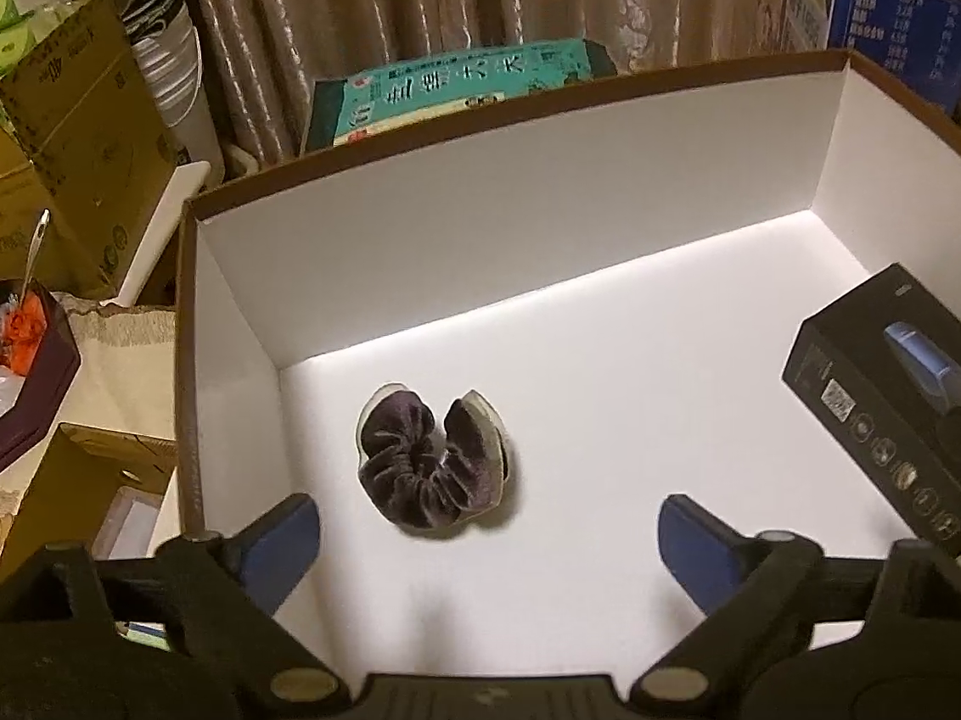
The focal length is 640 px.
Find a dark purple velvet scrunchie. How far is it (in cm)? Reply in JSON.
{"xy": [430, 458], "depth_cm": 24.3}
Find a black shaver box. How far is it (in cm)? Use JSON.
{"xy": [913, 420], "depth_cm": 21.2}
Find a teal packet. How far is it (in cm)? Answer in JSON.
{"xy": [454, 80], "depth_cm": 39.3}
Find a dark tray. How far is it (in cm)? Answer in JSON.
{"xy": [13, 394], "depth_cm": 61.2}
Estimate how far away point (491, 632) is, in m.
0.226
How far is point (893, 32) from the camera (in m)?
0.250
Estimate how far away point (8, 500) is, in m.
0.587
